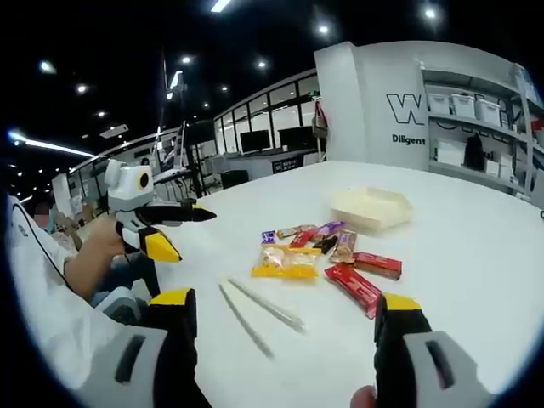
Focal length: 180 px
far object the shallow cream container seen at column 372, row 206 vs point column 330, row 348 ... The shallow cream container seen at column 372, row 206
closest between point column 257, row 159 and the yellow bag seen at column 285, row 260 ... The yellow bag seen at column 285, row 260
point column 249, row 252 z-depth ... 0.311 m
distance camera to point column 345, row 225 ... 0.341 m
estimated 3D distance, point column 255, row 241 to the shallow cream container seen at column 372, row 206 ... 0.299 m
